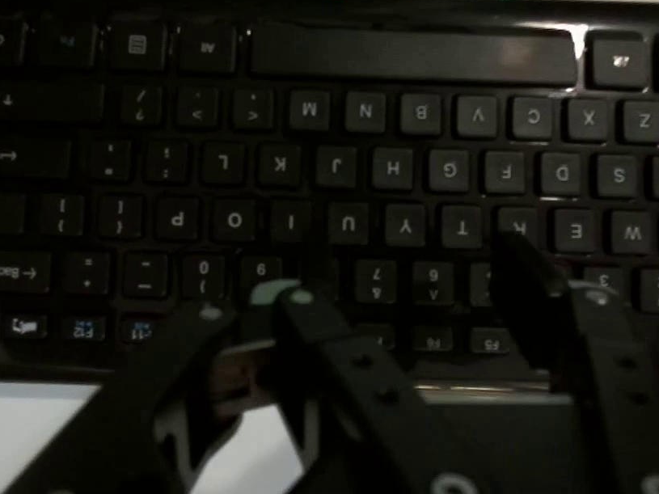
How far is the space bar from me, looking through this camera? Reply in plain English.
By my estimate, the space bar is 0.201 m from the camera.

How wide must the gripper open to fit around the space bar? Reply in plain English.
The space bar measures 0.016 m across.

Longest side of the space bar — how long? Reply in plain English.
Physically, the space bar is about 0.109 m in length.

